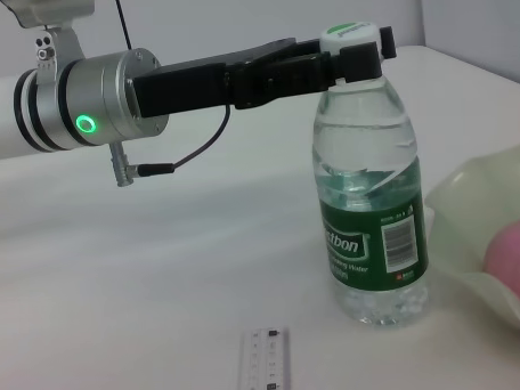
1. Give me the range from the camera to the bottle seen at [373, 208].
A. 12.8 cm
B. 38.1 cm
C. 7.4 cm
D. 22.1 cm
B. 38.1 cm
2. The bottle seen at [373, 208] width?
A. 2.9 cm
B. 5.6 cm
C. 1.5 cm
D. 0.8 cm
B. 5.6 cm
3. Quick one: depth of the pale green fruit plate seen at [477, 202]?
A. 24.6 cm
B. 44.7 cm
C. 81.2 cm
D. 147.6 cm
B. 44.7 cm
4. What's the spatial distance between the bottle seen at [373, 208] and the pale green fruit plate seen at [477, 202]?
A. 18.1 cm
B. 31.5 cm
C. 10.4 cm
C. 10.4 cm
